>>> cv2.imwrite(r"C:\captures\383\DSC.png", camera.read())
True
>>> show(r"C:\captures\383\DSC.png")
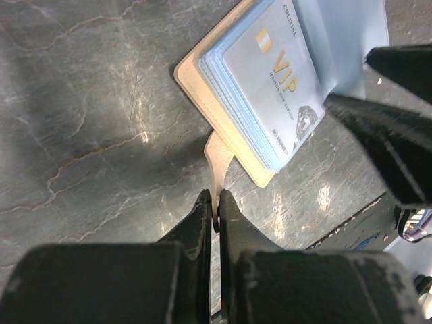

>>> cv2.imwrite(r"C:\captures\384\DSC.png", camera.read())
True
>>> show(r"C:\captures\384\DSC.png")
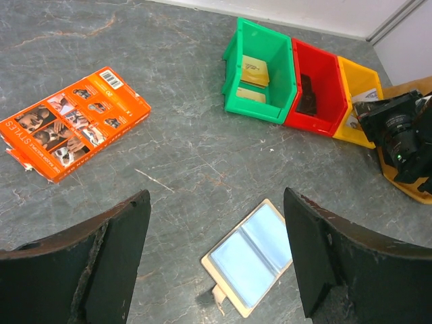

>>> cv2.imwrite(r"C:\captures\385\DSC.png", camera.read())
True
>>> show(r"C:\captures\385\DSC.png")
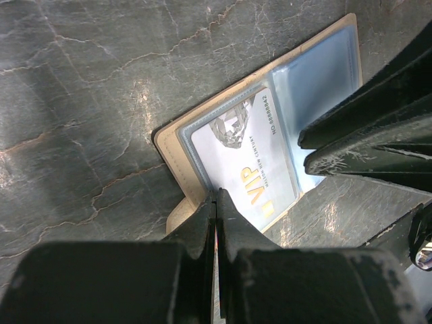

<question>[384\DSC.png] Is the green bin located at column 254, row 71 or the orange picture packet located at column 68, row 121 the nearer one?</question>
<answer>the orange picture packet</answer>
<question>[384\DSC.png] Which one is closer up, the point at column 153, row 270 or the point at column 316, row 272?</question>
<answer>the point at column 316, row 272</answer>
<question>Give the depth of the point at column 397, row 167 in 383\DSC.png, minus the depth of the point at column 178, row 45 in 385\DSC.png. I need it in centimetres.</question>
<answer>3.6 cm</answer>
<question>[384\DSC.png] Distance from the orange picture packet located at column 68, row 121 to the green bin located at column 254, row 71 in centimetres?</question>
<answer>36.3 cm</answer>
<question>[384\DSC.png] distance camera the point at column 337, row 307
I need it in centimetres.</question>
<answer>8.2 cm</answer>
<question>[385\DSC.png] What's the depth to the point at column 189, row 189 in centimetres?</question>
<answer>14.4 cm</answer>
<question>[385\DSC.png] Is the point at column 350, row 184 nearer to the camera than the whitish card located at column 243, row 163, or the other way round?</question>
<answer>the whitish card located at column 243, row 163</answer>
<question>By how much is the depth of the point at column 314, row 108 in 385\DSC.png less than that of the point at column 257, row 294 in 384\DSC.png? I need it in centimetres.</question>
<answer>21.0 cm</answer>
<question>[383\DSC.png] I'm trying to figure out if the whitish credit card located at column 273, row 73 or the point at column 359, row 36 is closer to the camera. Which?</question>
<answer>the whitish credit card located at column 273, row 73</answer>
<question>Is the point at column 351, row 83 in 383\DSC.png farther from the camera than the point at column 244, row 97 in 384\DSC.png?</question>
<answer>nope</answer>
